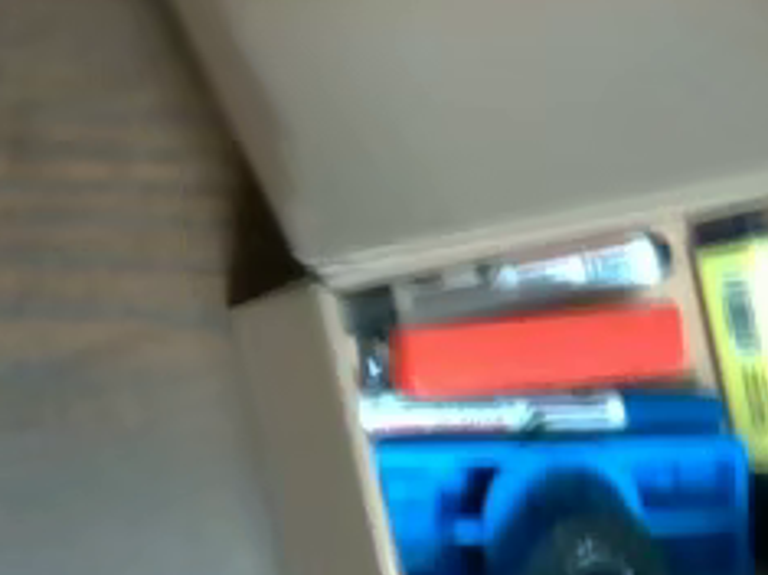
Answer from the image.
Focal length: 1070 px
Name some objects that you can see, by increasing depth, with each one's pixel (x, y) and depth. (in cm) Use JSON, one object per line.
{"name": "red plastic object", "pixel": [619, 344], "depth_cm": 33.1}
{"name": "black plastic object", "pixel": [370, 315], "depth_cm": 33.1}

